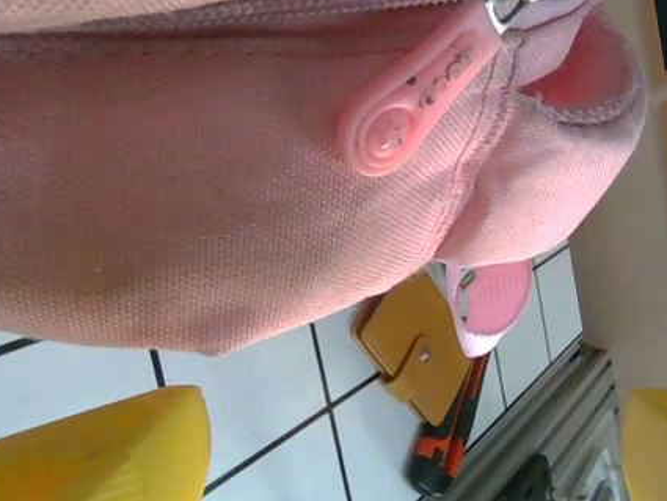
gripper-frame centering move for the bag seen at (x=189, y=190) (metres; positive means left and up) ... (0.035, 0.030)
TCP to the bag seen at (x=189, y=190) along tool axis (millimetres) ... 17
